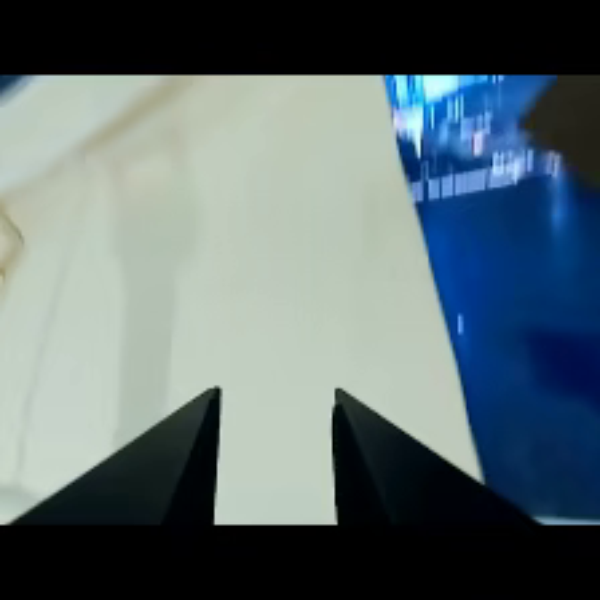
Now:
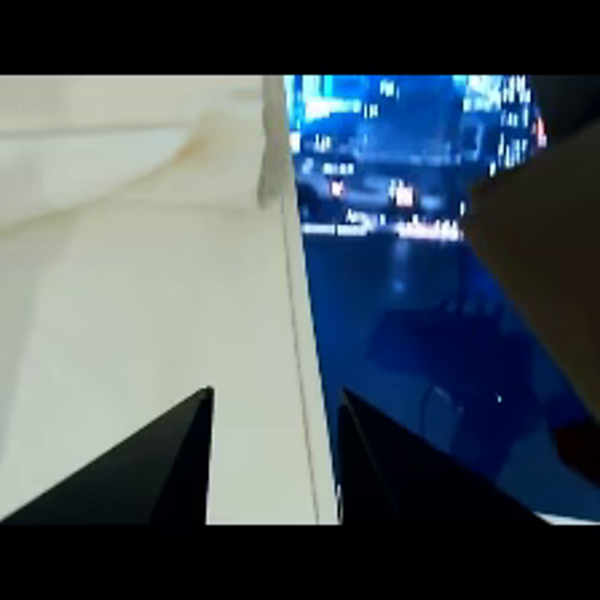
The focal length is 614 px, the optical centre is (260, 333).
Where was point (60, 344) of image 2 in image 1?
[192, 326]
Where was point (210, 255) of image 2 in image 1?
[306, 214]
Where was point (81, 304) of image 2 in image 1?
[204, 286]
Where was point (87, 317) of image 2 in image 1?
[210, 297]
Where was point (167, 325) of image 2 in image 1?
[278, 287]
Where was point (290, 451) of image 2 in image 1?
[410, 382]
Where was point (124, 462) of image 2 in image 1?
on the gripper
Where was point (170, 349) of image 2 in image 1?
[284, 309]
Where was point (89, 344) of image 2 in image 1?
[215, 320]
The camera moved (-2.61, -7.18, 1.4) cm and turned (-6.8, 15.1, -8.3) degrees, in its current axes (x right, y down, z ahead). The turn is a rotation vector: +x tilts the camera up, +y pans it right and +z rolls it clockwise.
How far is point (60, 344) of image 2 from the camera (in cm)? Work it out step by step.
Same point in image 1: (192, 326)
Lens distortion: small
With the camera's turn undone = (192, 326) rotated by (6.8, -15.1, 8.3) degrees = (25, 227)
Shift in y = 227 - 344 = -117 px
Pixels from centre = 227 - 333 = -106 px
Depth = (focal length × move down - pixels from centre × move ahead) / shift = (614 × (-7.18) - (-106) × 1.4) / (-117) = (-4408.52 - (-148.4)) / (-117) = -4260.12 / (-117) = 36.4 cm
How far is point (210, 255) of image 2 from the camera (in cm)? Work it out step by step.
Same point in image 1: (306, 214)
Lens distortion: small
With the camera's turn undone = (306, 214) rotated by (6.8, -15.1, 8.3) degrees = (165, 131)
Shift in y = 131 - 255 = -124 px
Pixels from centre = 131 - 333 = -202 px
Depth = (focal length × move down - pixels from centre × move ahead) / shift = (614 × (-7.18) - (-202) × 1.4) / (-124) = (-4408.52 - (-282.8)) / (-124) = -4125.72 / (-124) = 33.3 cm
